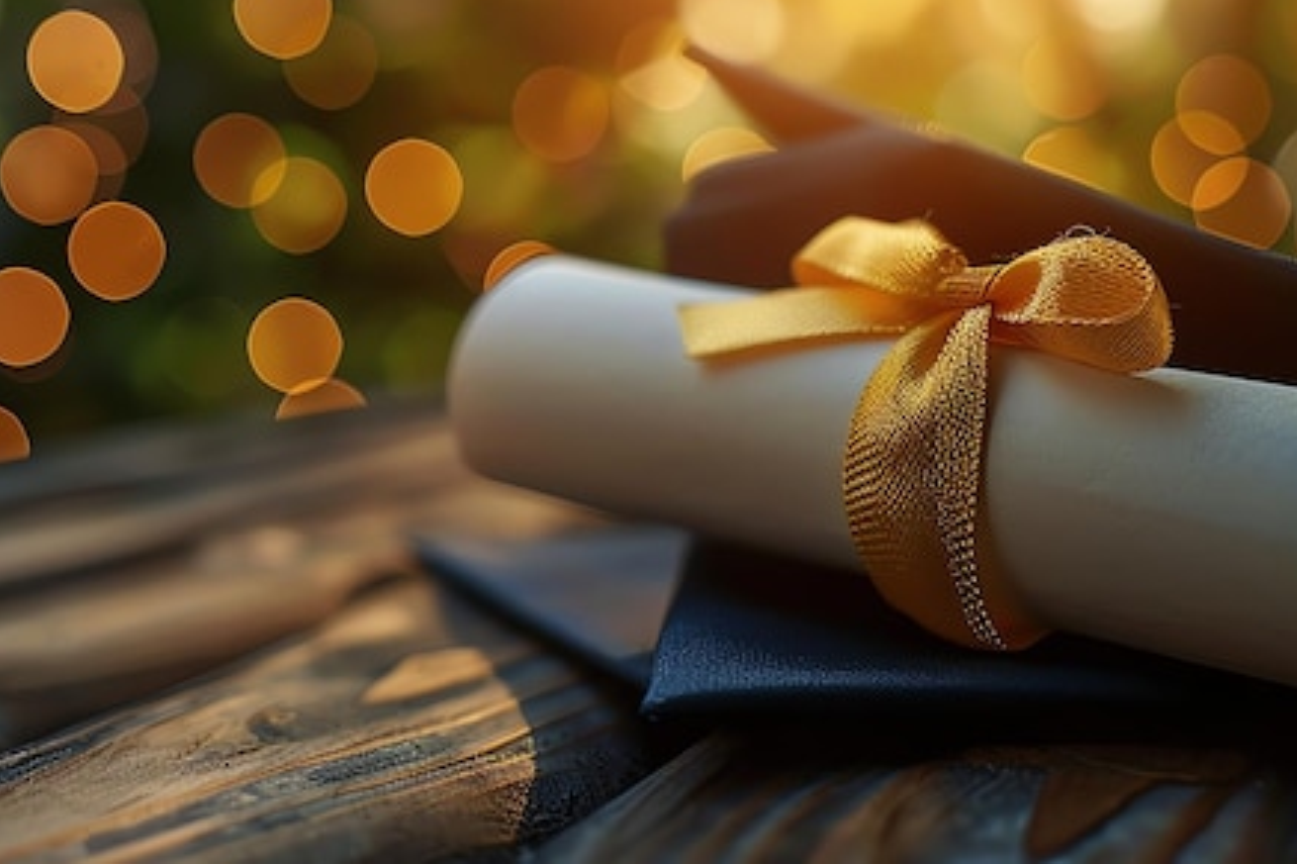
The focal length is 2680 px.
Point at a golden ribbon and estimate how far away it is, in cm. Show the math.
Position in the image: (942, 390)
Opposite edges: (918, 622), (954, 247)
Size in pixels = √((954 - 918)² + (622 - 247)²) = 377 px
True size ≈ 6.0 cm
Depth = focal length × true size / size in pixels = 2680 × 6.0 / 377 = 42.7 cm
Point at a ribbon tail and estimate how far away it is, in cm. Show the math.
Position in the image: (933, 485)
Opposite edges: (912, 328), (951, 639)
Size in pixels = √((951 - 912)² + (639 - 328)²) = 313 px
True size ≈ 5.0 cm
Depth = focal length × true size / size in pixels = 2680 × 5.0 / 313 = 42.8 cm
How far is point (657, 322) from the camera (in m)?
0.47
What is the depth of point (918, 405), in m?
0.43
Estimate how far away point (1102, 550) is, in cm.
41.8
